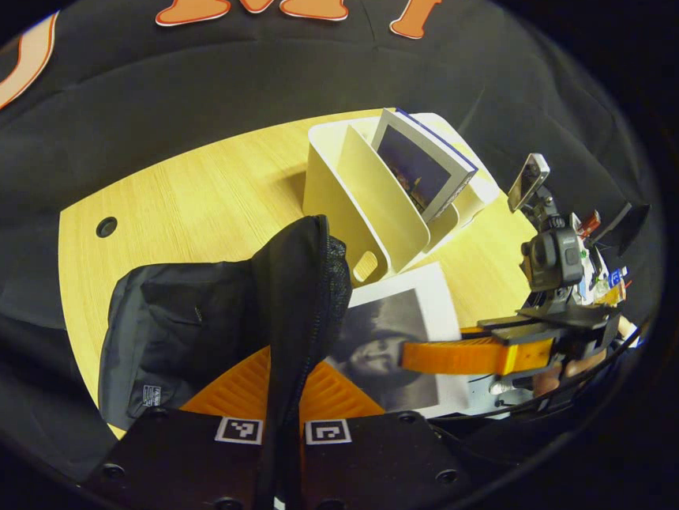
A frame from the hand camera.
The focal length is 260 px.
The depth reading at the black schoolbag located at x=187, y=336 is 25 cm.
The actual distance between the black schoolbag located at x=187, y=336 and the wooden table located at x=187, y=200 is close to 29 cm.
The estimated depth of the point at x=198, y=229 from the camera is 38 cm.
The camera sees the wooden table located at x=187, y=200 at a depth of 39 cm.
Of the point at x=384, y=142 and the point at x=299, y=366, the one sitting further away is the point at x=384, y=142.
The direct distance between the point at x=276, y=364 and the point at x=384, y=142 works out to 38 cm.
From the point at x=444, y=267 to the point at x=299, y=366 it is 45 cm.
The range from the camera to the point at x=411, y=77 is 54 cm.
